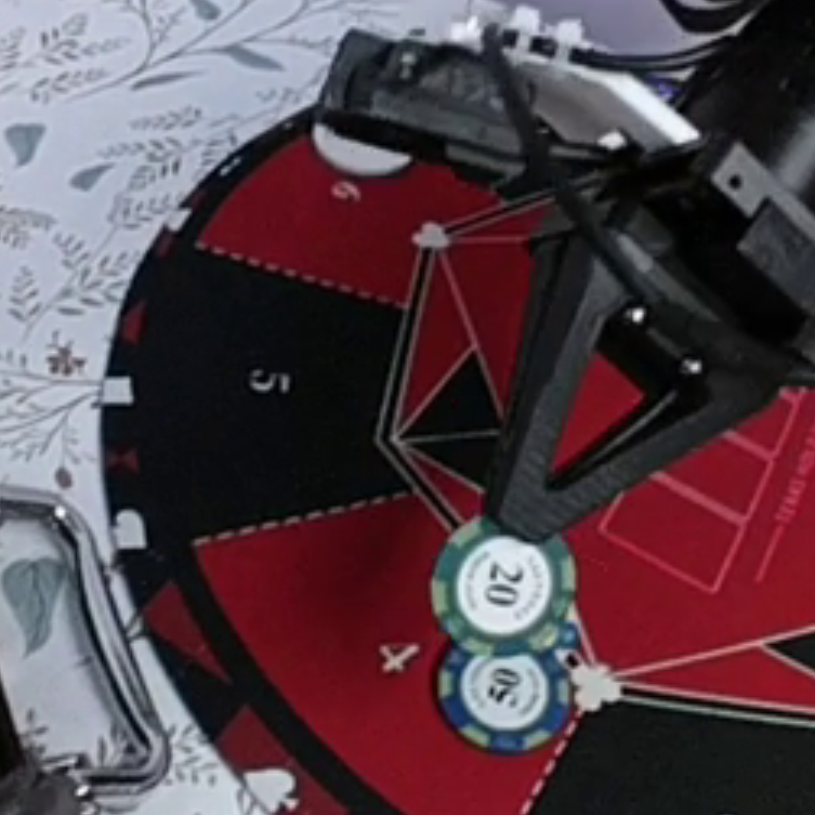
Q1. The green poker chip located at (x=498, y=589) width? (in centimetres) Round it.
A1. Maybe 4 centimetres.

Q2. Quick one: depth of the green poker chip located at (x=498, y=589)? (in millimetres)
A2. It's about 280 millimetres away.

